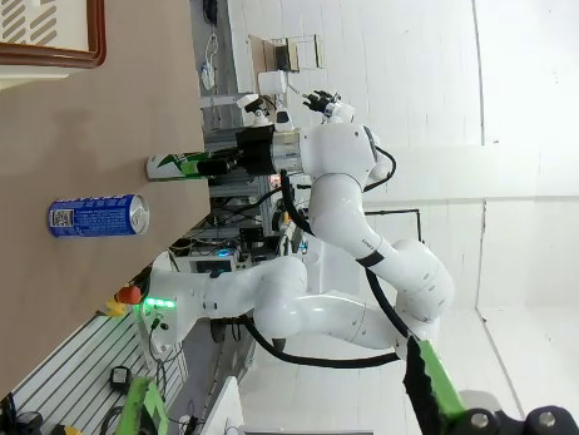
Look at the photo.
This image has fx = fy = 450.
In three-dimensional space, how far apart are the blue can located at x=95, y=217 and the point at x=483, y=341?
roughly 4.17 m
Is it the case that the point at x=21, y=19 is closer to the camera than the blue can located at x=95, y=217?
yes
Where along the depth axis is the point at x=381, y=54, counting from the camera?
That's 4.08 m.
